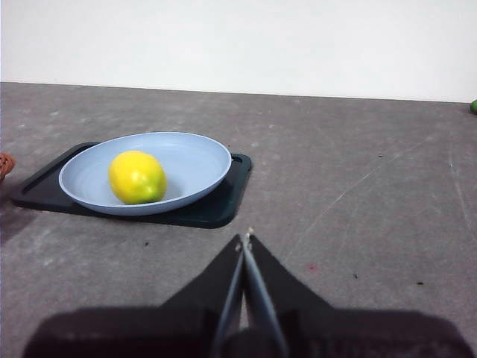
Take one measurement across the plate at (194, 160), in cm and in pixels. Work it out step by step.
True size ≈ 18.9 cm
Edges: (59, 182), (229, 165)
Apparent size = √((229 - 59)² + (182 - 165)²) = 171 px
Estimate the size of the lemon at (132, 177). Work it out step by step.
True size ≈ 5.8 cm
Edges: (109, 177), (165, 177)
Apparent size = 165 - 109 = 56 px
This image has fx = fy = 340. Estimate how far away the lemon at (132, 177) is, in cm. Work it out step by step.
Distance = focal length · true size / apparent size = 340 · 5.8 / 56 = 35.2 cm
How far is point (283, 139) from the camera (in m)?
0.55
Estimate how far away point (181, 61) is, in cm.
77.6
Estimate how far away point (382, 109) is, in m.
0.68
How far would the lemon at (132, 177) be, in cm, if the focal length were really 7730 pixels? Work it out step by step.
Distance = focal length · true size / apparent size = 7730 · 5.8 / 56 = 800.6 cm
